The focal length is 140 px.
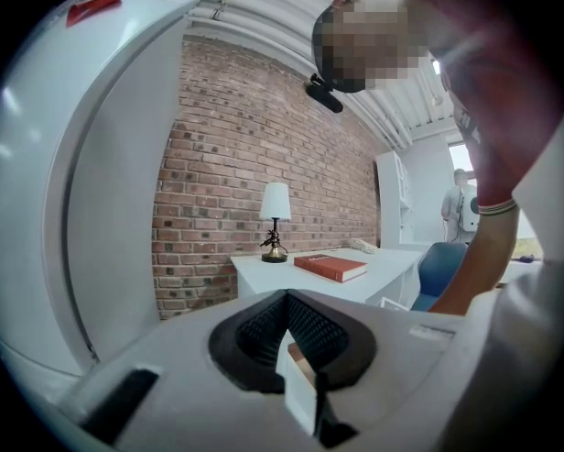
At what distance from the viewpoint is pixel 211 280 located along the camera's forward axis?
2.174 ft

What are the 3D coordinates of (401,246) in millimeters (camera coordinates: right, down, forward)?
(1379, 238, 1300)

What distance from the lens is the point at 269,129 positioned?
838 millimetres

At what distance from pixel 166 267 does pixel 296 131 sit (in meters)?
1.229

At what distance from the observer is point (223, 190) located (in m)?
0.703

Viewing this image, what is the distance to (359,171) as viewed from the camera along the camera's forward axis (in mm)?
1402

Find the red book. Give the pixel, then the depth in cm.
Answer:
[330,267], 45.5 cm

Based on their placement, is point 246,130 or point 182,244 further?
point 246,130

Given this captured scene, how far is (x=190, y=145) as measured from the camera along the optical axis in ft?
1.970

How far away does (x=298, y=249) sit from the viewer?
948 mm

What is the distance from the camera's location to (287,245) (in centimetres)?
90.8

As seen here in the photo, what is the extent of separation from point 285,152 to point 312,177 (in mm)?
286

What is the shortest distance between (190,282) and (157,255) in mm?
218

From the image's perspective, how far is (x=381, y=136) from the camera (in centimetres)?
189.2

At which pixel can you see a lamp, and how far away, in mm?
(275, 216), 631 mm

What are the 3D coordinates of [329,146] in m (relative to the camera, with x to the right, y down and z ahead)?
(0.440, -0.742, 1.143)

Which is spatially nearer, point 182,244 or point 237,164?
point 182,244

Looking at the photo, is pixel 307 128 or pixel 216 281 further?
pixel 307 128

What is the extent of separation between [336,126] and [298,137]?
65.0cm

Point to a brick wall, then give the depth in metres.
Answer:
(232, 148), 0.717 metres
